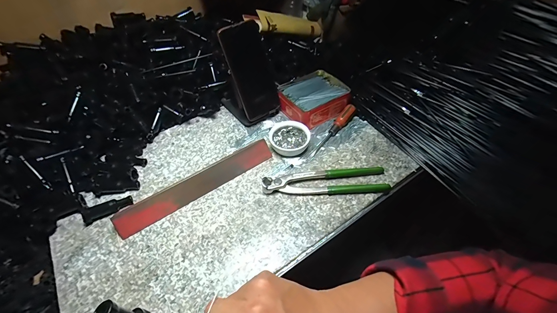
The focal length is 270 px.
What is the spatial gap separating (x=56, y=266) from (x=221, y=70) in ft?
1.443

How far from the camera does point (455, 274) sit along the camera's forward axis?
0.268 meters

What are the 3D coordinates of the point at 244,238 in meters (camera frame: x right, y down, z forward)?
(-0.048, 0.116, 0.381)

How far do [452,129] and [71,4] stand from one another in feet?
2.509

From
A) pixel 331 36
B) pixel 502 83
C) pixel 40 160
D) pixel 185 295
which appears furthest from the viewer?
pixel 331 36

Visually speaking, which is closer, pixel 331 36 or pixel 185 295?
pixel 185 295

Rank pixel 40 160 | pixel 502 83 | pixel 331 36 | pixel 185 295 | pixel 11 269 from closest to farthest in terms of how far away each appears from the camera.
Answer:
pixel 185 295
pixel 11 269
pixel 40 160
pixel 502 83
pixel 331 36

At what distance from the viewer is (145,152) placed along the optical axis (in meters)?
0.498

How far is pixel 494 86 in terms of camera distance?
0.480 meters

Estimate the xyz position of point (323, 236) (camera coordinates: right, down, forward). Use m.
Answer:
(0.063, 0.114, 0.383)

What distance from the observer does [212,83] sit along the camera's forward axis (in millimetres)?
558

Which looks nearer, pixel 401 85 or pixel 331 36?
pixel 401 85

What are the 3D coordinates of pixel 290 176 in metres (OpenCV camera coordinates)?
(0.019, 0.032, 0.439)

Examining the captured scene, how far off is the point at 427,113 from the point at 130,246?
54.2 cm

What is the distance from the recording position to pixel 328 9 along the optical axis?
0.715 meters

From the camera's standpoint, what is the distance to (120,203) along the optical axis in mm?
415

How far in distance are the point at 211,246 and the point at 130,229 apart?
0.401ft

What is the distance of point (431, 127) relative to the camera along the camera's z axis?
49.4 cm

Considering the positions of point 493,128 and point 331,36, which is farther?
point 331,36

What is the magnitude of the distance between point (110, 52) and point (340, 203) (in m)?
0.541

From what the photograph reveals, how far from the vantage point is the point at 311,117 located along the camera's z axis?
1.719 ft

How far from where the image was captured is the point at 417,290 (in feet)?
0.810

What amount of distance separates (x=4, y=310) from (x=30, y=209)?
5.35 inches
